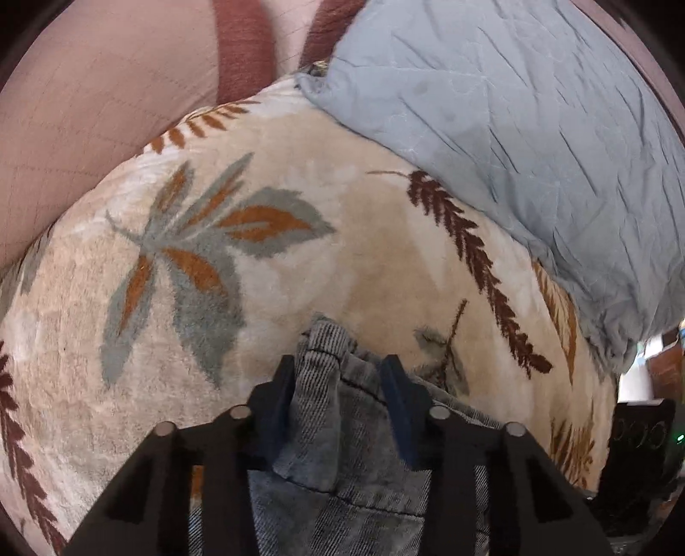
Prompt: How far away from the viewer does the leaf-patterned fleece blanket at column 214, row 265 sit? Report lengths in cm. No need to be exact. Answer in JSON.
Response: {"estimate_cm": 13}

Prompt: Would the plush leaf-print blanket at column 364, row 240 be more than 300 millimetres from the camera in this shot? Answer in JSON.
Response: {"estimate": false}

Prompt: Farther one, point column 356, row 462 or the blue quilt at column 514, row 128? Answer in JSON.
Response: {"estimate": "blue quilt at column 514, row 128"}

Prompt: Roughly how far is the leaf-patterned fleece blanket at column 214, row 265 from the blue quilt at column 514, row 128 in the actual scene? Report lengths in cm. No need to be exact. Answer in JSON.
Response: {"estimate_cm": 29}

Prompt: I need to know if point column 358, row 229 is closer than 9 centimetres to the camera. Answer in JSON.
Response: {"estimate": false}

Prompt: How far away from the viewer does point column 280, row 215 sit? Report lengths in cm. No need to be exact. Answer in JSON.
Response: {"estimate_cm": 15}

